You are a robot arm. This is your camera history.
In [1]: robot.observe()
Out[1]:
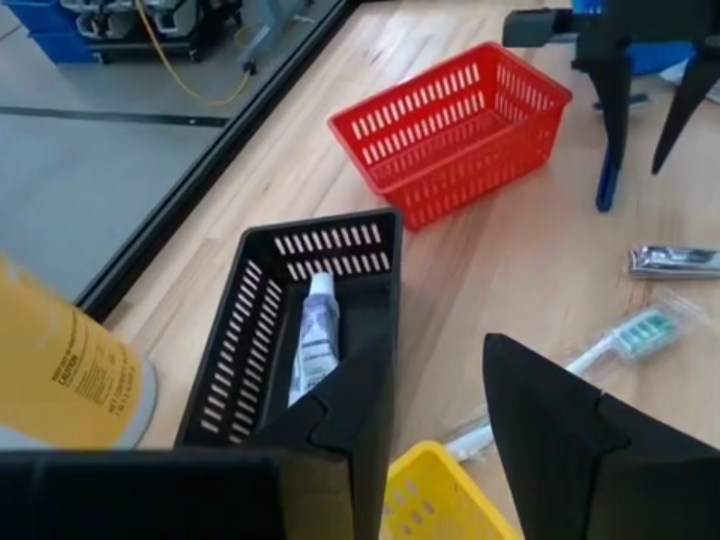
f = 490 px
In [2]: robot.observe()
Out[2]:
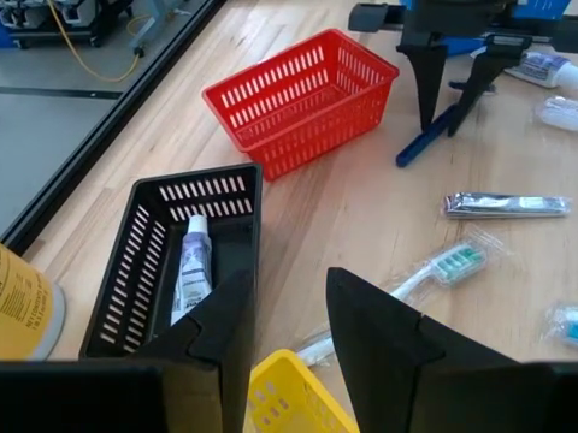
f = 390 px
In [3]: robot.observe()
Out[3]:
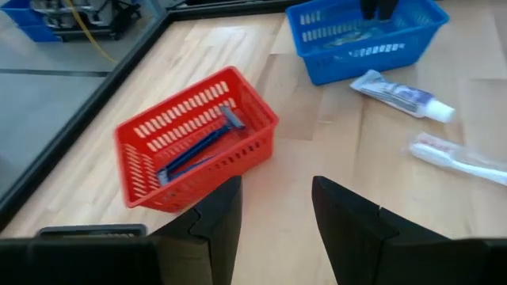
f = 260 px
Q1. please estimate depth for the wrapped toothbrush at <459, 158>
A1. Approximately 0.220 m.

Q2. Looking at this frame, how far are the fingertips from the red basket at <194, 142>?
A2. Approximately 0.221 m.

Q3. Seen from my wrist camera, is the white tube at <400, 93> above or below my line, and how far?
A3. Up by 0.016 m.

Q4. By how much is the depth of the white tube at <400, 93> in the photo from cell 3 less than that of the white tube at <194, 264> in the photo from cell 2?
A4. 0.045 m.

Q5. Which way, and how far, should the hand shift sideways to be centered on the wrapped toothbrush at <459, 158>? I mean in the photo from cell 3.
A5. Right by 0.166 m.

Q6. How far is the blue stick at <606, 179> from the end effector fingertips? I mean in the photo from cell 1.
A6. Approximately 0.272 m.

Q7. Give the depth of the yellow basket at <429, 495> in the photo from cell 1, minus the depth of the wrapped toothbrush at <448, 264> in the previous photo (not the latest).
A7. -0.045 m.

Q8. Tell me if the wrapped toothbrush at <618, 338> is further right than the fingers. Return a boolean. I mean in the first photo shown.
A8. True

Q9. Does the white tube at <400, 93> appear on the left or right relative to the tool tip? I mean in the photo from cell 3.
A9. Right.

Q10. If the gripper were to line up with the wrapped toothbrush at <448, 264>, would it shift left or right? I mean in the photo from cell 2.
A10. Right.

